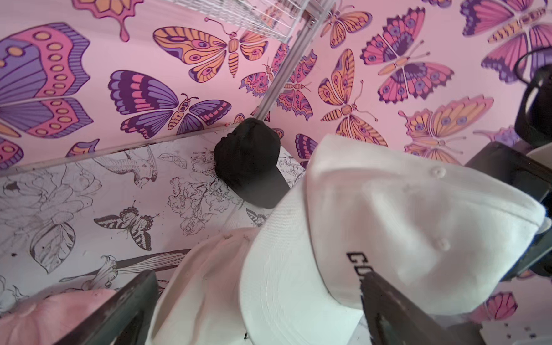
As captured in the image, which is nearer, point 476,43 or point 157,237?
point 157,237

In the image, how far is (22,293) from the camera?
0.756 ft

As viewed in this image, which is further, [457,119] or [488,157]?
[457,119]

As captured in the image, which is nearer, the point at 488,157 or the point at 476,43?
the point at 488,157

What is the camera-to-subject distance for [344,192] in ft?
0.587

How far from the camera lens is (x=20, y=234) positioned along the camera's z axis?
0.256 metres

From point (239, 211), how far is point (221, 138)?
8.40 inches

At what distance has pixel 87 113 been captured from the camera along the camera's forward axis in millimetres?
344

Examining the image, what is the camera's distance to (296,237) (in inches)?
7.30

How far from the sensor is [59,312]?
0.220m

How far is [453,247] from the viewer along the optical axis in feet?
0.523

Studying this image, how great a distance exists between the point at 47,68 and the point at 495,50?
888 millimetres

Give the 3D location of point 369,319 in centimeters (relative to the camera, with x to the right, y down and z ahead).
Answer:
(4.1, 6.0, 9.9)

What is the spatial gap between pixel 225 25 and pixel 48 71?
325mm

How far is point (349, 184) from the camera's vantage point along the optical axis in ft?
0.586

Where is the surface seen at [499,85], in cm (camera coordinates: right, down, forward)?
(53.7, -19.8, 54.6)

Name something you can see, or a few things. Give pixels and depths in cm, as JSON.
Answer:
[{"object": "black cap", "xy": [250, 162], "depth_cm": 49.3}]
